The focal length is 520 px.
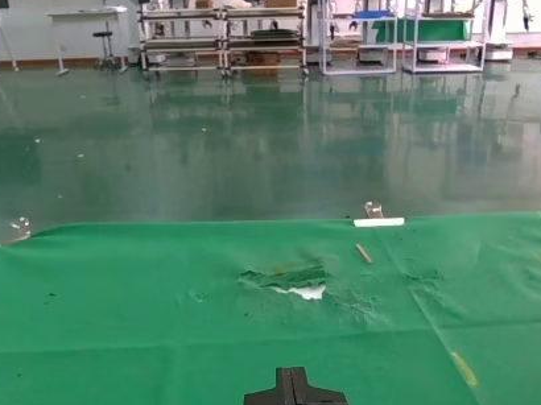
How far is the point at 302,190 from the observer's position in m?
2.729

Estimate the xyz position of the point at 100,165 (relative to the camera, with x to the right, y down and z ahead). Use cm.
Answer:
(-102.6, -22.4, 313.3)

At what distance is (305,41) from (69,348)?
508.7 cm

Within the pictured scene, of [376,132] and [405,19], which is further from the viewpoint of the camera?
[405,19]

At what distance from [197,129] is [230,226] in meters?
3.047

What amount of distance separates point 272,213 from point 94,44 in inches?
166.65

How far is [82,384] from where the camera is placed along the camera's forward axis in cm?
50.3

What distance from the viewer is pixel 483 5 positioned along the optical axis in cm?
530.4

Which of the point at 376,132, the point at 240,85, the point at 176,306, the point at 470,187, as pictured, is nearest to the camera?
the point at 176,306

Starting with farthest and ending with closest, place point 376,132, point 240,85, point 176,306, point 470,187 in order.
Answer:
point 240,85
point 376,132
point 470,187
point 176,306

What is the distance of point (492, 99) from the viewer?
4341 mm

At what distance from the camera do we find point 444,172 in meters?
2.921

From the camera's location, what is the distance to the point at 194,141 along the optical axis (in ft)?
11.450

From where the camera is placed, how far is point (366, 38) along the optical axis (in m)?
5.295

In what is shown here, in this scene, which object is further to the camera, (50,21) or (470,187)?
(50,21)

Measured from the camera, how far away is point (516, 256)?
697 mm

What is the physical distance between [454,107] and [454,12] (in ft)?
5.122

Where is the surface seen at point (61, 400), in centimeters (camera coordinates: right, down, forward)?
(-19.6, 18.5, 48.4)

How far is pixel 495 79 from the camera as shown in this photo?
5.010 m

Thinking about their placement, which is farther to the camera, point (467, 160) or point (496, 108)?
point (496, 108)

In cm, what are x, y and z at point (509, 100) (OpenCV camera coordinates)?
(199.6, -84.7, 427.7)

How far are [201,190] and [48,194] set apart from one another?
0.813 m

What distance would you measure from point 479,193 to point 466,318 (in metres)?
2.244
